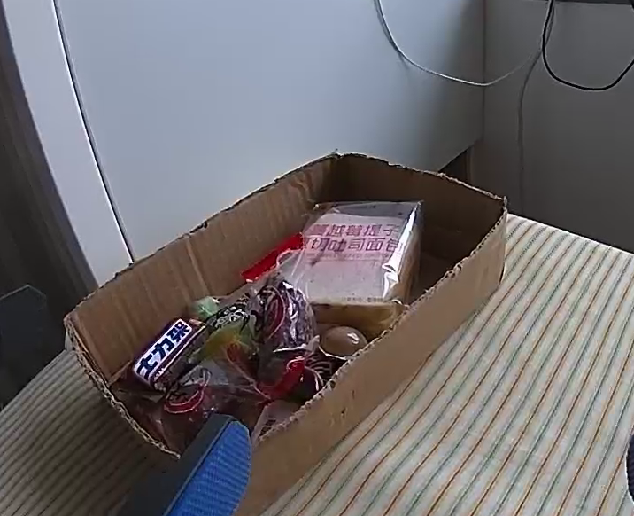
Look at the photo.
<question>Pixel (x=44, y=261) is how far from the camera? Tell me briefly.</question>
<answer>494 millimeters.</answer>
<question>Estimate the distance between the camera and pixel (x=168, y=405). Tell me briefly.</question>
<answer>277 millimeters, roughly.</answer>
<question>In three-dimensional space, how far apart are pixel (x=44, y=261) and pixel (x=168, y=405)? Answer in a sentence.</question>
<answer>The distance is about 299 millimeters.</answer>
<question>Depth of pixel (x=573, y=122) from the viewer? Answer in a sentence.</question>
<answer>I'd say 718 millimeters.</answer>
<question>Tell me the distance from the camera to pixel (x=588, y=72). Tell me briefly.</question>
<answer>667 millimeters, roughly.</answer>
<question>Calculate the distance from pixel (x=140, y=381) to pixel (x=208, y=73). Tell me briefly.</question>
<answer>Best guess: 259 millimeters.</answer>
